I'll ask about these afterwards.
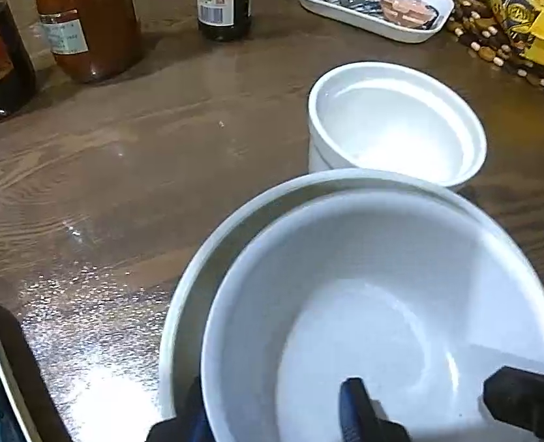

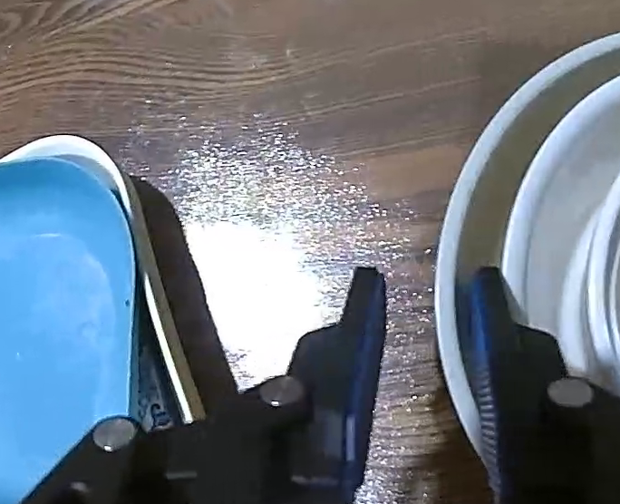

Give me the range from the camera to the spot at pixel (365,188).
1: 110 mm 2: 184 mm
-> 2
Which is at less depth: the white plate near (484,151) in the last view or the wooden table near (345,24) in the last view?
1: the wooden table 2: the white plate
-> 2
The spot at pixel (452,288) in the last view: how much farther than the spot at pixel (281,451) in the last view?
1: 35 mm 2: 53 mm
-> 1
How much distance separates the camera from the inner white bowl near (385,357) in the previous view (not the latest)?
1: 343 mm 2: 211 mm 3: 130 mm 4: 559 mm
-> 3
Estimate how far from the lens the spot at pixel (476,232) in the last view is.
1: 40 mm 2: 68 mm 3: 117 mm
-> 3
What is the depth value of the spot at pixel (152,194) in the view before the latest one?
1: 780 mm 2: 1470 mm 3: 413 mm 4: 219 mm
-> 4
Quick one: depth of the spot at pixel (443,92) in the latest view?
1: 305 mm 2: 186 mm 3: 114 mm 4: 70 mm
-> 2
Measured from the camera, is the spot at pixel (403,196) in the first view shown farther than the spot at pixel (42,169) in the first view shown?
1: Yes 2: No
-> 2
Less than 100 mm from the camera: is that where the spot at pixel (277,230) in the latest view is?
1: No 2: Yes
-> 1
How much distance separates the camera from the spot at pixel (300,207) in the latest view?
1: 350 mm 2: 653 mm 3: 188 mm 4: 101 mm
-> 3
